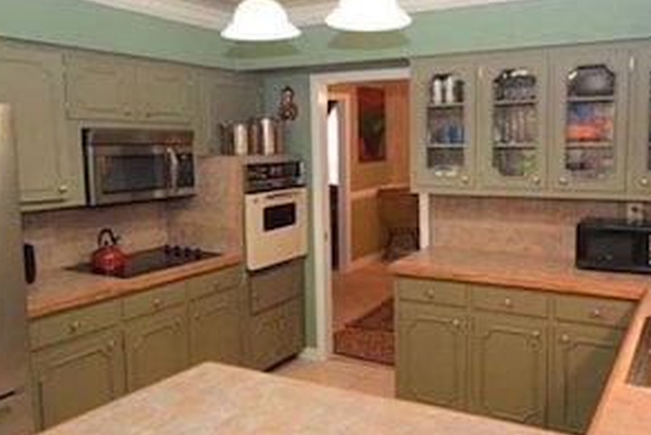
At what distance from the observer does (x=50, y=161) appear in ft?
10.8

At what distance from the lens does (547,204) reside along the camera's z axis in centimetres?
374

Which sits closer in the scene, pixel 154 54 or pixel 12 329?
pixel 12 329

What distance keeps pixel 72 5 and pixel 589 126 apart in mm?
2727

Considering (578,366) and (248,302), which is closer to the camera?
(578,366)

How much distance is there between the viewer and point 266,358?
4.35m

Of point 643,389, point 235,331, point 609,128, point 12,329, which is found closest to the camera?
point 643,389

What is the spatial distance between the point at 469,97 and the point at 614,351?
5.17 feet

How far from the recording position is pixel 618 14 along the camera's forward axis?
3.17m

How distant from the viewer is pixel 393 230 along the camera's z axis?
8203 mm

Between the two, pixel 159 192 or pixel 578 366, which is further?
pixel 159 192

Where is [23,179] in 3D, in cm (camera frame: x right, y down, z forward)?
(-143, -18, 318)

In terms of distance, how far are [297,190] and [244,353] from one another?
3.74 ft

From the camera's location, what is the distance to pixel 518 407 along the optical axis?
325cm

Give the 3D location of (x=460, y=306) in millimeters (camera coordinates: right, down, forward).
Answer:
(721, 472, 3389)

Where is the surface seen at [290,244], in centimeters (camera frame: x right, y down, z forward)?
(-22, 18, 440)

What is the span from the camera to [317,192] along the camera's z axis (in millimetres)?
4626

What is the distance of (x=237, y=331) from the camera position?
160 inches

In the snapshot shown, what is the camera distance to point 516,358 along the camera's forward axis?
324 centimetres

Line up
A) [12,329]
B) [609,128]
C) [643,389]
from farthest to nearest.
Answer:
[609,128], [12,329], [643,389]

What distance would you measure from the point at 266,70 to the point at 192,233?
4.01 feet

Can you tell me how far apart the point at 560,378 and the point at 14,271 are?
98.0 inches

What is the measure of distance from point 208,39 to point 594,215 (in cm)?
258
